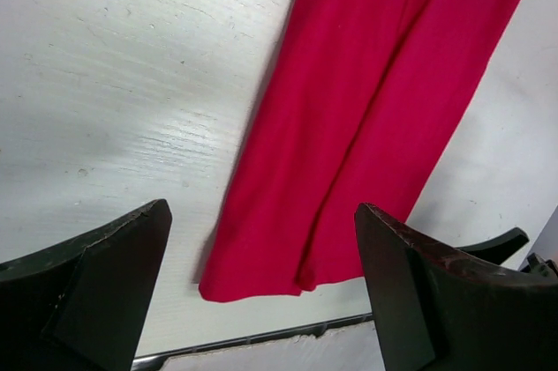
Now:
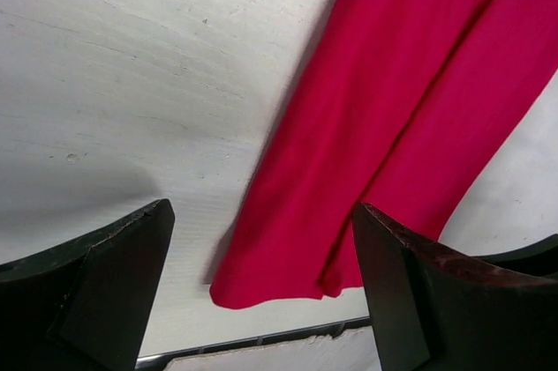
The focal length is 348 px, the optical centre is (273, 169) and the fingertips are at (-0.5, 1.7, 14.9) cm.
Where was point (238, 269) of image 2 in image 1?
[222, 266]
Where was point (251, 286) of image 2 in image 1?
[234, 282]
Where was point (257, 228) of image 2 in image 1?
[236, 229]
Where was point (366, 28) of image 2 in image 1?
[310, 60]
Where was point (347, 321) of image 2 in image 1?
[329, 322]
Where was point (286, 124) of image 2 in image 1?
[253, 139]
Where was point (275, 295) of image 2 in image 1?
[257, 292]
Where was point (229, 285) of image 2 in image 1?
[215, 281]
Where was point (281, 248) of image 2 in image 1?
[258, 246]
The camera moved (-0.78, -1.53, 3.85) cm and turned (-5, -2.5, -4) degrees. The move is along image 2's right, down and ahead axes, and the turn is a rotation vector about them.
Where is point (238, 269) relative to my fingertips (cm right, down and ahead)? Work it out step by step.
Same point in image 1: (222, 266)
Lens distortion: small
Corrected for the turn = (222, 266) rotated by (5, 2.5, 4) degrees = (233, 230)
Shift in y = 230 - 269 = -39 px
Pixels from centre = 230 - 169 = 61 px
Depth = (focal length * move down - pixels from centre * move ahead) / shift = (348 * (-1.53) - 61 * 3.85) / (-39) = (-532.44 - 234.85) / (-39) = -767.29 / (-39) = 19.7 cm
Right of the camera = (x - centre x) * depth / focal length = (238 - 273) * 19.7 / 348 = -2.0 cm
Down from the camera = (y - centre y) * depth / focal length = (269 - 169) * 19.7 / 348 = 5.7 cm
From the fingertips = (right, down, depth) - fingertips = (-2.0, 5.7, 19.7) - (-0.5, 1.7, 14.9) = (-1.5, 4.0, 4.8) cm
Between the fingers? no
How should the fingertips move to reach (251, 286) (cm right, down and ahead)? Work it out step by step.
Same point in image 1: (234, 282)
Lens distortion: small
Corrected for the turn = (234, 282) rotated by (5, 2.5, 4) degrees = (244, 247)
Shift in y = 247 - 286 = -39 px
Pixels from centre = 247 - 169 = 78 px
Depth = (focal length * move down - pixels from centre * move ahead) / shift = (348 * (-1.53) - 78 * 3.85) / (-39) = (-532.44 - 300.3) / (-39) = -832.74 / (-39) = 21.4 cm
Right of the camera = (x - centre x) * depth / focal length = (251 - 273) * 21.4 / 348 = -1.4 cm
Down from the camera = (y - centre y) * depth / focal length = (286 - 169) * 21.4 / 348 = 7.2 cm
From the fingertips = (right, down, depth) - fingertips = (-1.4, 7.2, 21.4) - (-0.5, 1.7, 14.9) = (-0.9, 5.5, 6.5) cm
Between the fingers? no
